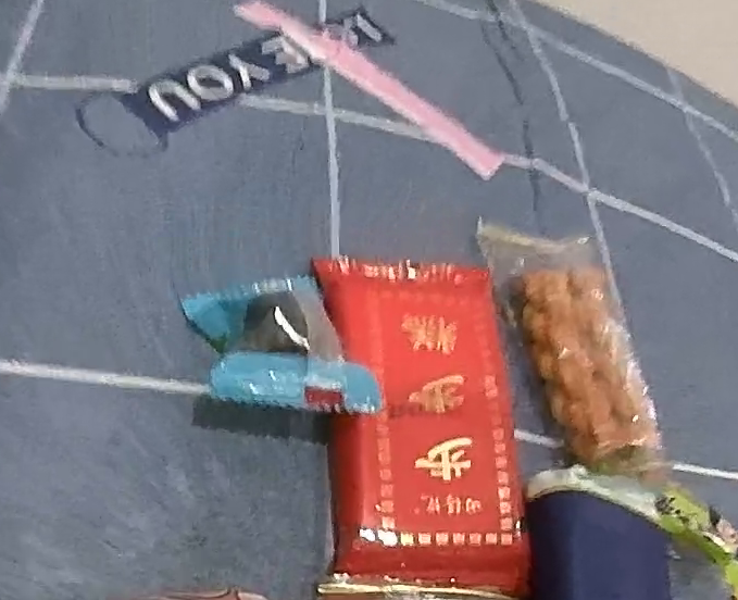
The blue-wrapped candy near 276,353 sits 17.0 cm from the camera.
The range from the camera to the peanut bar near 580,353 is 22.4 cm.
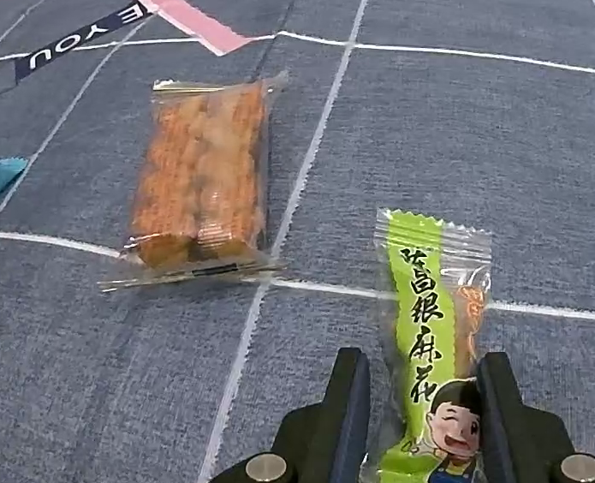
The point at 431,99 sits 19.2 cm from the camera.
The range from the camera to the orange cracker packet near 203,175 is 15.8 cm.
